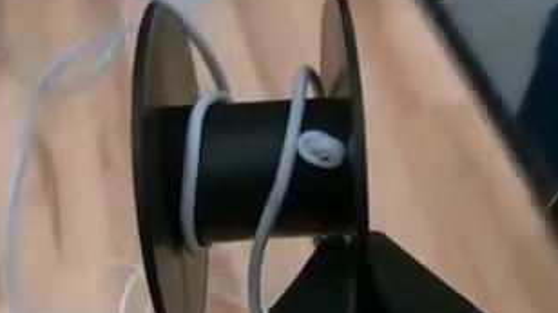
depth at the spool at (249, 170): 0.116m
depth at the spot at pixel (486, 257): 0.343m
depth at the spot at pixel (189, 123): 0.121m
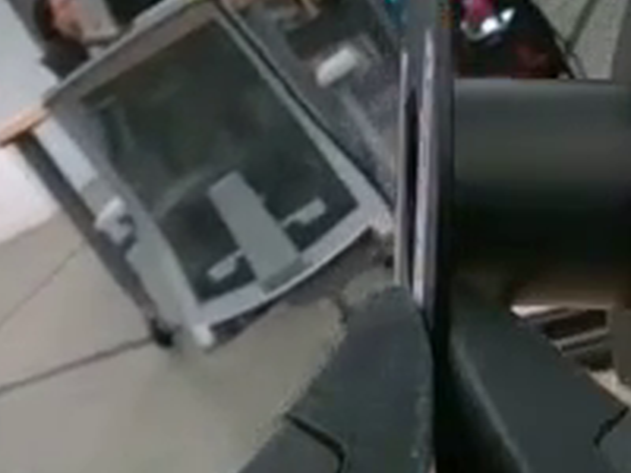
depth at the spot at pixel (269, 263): 2.197m
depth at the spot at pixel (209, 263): 2.258m
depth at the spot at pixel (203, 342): 2.286m
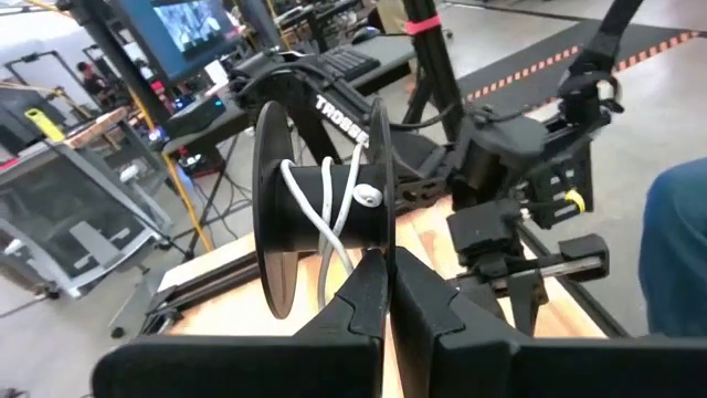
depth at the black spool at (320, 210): 0.119m
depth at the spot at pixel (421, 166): 0.402m
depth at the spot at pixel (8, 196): 1.666m
